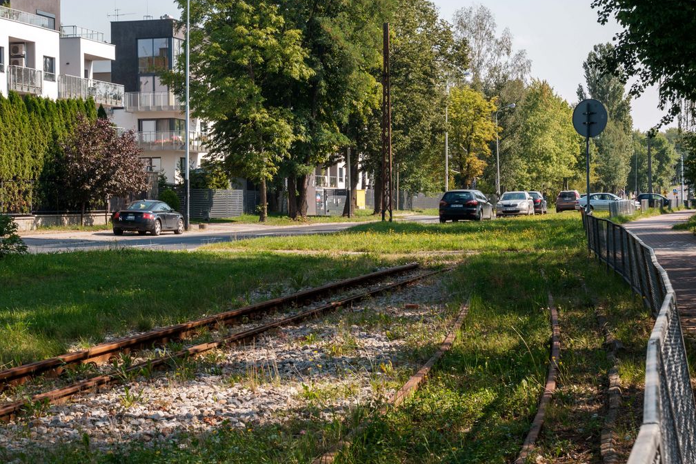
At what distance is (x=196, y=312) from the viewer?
12.2 metres

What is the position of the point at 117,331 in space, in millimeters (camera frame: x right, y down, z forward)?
(-2839, 1233, 10571)

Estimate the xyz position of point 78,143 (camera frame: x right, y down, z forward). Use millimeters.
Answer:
(-12704, -4158, 40259)

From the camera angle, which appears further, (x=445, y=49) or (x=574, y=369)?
(x=445, y=49)

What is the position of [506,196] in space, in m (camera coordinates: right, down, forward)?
(9.87, -2.24, 53.94)

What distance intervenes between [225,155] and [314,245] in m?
26.8

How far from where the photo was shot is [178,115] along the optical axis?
69.1 metres

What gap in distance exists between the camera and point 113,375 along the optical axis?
771cm

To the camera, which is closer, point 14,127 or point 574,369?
point 574,369

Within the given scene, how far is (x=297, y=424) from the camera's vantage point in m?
6.36

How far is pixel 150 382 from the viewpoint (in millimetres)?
7759

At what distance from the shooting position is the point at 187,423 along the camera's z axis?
256 inches

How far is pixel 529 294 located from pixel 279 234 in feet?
71.2

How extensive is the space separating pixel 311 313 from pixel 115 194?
3174 cm

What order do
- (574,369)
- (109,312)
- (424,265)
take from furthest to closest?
1. (424,265)
2. (109,312)
3. (574,369)

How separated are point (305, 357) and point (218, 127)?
40083 millimetres

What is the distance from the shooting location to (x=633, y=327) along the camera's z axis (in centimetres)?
995

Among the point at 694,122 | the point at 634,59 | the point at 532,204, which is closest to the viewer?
the point at 634,59

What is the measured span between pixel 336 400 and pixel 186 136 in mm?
35391

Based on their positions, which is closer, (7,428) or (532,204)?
(7,428)

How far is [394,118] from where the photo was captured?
54.8 metres

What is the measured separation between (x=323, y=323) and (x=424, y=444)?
228 inches

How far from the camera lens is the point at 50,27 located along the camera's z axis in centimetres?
5582
